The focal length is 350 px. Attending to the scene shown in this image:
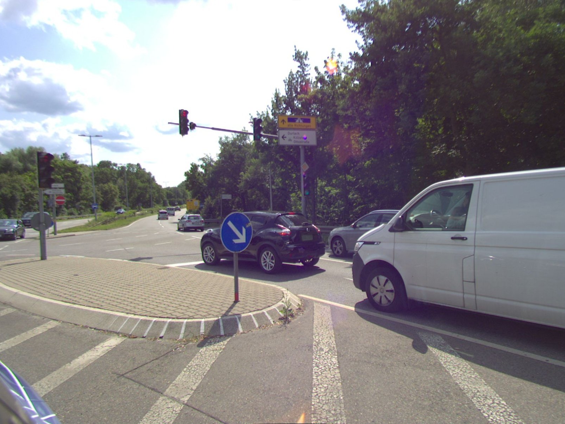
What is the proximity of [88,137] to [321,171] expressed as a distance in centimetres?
3138

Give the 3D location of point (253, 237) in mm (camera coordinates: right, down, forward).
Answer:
(-436, 386, 5409)

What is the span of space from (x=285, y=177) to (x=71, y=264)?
15137 millimetres

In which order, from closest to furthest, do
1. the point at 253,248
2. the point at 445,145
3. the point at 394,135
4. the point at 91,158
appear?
the point at 253,248, the point at 445,145, the point at 394,135, the point at 91,158

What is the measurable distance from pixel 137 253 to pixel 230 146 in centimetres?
2760

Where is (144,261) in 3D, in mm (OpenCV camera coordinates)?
(-4676, 1618, 12197)

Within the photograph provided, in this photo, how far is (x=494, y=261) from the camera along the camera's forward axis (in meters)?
3.90

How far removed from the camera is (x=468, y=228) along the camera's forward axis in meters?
4.22

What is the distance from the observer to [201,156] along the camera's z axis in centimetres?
4169

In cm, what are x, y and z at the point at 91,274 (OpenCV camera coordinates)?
(-475, 150, 901)

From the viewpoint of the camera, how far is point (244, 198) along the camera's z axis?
41745 millimetres

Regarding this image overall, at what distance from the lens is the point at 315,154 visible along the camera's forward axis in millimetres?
24314

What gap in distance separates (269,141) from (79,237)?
1675cm

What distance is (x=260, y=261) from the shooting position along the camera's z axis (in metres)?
9.10

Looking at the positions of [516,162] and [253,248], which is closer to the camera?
[253,248]

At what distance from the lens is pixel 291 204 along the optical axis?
34047 mm

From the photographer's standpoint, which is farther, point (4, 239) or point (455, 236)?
point (4, 239)

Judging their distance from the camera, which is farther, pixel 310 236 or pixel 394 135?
pixel 394 135

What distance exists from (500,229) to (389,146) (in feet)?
45.8

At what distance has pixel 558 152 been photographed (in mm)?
12377

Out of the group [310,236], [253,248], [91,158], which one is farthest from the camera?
[91,158]

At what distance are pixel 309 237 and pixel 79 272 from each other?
5866mm

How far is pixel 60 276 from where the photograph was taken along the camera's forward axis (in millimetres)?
8642
